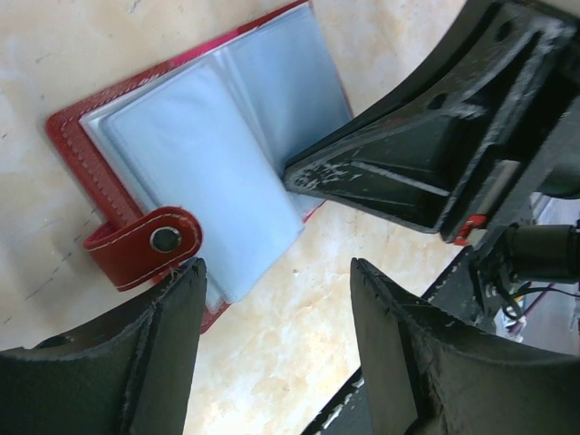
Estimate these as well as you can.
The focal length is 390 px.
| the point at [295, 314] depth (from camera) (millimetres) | 219 |
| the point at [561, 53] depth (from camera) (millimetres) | 143 |
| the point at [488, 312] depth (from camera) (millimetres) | 400 |
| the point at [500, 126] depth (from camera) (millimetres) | 161 |
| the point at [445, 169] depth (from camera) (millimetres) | 188 |
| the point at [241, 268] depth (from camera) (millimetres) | 178 |
